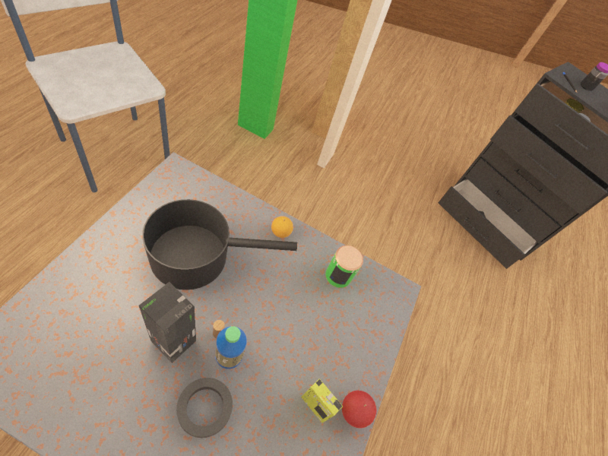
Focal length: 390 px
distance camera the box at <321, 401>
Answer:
32 in.
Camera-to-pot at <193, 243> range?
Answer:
Its depth is about 41 in.
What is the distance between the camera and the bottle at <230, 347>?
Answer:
About 32 in.
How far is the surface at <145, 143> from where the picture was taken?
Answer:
Roughly 84 in.
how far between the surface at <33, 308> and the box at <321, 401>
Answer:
About 27 in apart.
